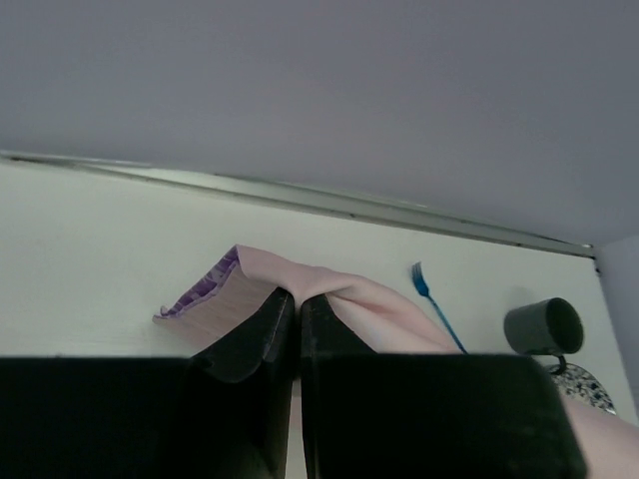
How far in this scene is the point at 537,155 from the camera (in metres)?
0.536

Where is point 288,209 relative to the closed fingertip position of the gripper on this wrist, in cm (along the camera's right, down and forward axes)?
(-3.7, -7.4, 45.7)

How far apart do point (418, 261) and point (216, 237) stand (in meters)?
0.348

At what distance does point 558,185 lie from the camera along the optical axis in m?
0.622

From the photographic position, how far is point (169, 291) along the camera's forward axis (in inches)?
19.17

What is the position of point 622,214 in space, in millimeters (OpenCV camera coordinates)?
(592, -61, 742)

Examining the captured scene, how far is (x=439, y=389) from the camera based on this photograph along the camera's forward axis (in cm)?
3.2

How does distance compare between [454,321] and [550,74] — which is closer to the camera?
[550,74]

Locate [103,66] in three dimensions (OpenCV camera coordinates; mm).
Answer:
(-195, -165, 355)

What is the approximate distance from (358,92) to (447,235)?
414mm

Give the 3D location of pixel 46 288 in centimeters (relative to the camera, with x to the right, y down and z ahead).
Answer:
(-30.2, 4.8, 43.4)

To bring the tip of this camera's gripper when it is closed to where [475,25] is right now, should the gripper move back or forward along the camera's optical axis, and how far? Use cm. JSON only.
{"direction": "forward", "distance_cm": 18.5}

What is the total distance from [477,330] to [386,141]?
38.9 cm

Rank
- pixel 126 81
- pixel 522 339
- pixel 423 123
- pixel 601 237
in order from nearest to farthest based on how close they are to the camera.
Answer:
pixel 126 81 < pixel 423 123 < pixel 522 339 < pixel 601 237

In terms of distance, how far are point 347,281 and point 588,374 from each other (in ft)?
2.627

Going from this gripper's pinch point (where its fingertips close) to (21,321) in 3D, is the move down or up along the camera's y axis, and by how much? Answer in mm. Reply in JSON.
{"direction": "down", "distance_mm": 65}

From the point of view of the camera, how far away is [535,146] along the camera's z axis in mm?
514

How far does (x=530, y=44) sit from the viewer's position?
0.356 meters

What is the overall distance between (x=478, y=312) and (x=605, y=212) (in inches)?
12.49

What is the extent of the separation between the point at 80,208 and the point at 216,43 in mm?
282

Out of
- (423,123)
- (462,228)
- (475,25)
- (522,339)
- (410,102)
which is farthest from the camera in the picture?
(462,228)

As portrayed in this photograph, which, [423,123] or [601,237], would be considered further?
[601,237]

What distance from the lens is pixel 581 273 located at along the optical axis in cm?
86.8

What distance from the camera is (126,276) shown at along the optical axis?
1.554 ft

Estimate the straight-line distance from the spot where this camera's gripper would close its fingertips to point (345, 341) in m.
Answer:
0.063

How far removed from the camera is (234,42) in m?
0.339

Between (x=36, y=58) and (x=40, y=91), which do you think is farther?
(x=40, y=91)
